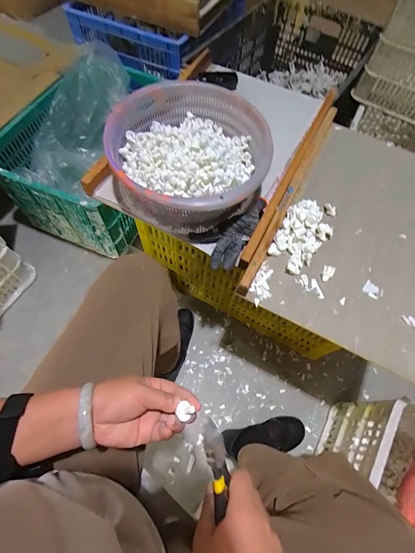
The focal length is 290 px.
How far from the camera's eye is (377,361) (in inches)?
20.83

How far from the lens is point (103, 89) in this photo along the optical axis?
909 mm

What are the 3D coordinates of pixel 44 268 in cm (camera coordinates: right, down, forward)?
(-54.5, -2.7, 96.7)

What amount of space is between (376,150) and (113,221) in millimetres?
747

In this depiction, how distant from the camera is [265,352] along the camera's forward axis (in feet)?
3.00

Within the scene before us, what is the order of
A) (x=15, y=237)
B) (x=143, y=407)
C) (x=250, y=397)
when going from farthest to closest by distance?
1. (x=15, y=237)
2. (x=250, y=397)
3. (x=143, y=407)

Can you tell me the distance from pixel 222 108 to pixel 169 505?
0.81 m

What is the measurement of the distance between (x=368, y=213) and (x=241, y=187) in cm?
34.7

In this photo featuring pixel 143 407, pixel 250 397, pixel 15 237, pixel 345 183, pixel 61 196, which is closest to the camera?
pixel 143 407

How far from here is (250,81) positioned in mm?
839

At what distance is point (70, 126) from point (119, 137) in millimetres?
594

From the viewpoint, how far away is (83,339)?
1.415 ft

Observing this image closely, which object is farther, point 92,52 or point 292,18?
point 292,18

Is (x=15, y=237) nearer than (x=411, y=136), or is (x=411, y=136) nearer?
(x=15, y=237)

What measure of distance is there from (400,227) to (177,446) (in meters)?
0.80

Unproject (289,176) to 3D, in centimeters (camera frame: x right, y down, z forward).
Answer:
(18.6, -22.6, 65.3)

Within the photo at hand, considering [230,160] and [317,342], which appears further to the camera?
[317,342]

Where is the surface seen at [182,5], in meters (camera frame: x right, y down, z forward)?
(-0.078, -0.835, 0.890)

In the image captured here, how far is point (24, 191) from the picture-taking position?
0.83 m

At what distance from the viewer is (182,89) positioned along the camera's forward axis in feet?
2.17

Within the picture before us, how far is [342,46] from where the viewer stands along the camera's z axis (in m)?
1.13

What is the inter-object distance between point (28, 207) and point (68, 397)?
0.81 m

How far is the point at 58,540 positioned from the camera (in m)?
0.22
